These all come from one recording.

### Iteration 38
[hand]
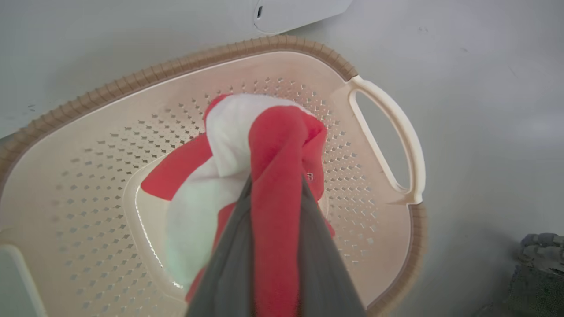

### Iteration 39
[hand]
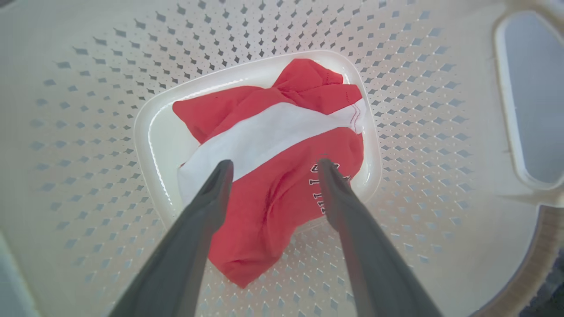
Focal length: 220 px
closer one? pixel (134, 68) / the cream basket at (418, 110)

pixel (134, 68)

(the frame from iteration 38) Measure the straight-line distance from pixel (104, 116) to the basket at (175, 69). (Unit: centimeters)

7.0 cm

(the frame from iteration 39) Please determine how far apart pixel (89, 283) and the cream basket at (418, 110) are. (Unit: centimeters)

28.3 cm

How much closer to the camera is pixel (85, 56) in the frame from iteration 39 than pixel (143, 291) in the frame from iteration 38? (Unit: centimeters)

10.2 cm

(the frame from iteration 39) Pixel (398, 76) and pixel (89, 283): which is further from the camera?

pixel (398, 76)

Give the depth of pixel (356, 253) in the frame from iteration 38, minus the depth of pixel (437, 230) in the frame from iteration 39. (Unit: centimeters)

5.3 cm

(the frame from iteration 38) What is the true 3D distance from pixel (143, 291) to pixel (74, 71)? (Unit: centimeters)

24.3 cm

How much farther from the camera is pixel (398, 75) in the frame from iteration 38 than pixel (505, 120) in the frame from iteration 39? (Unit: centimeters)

24.4 cm

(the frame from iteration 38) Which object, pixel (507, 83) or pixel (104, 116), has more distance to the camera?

pixel (507, 83)

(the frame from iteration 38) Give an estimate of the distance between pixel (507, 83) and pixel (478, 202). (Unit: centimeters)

25.6 cm

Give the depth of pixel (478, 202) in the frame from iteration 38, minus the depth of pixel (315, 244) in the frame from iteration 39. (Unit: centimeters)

15.4 cm

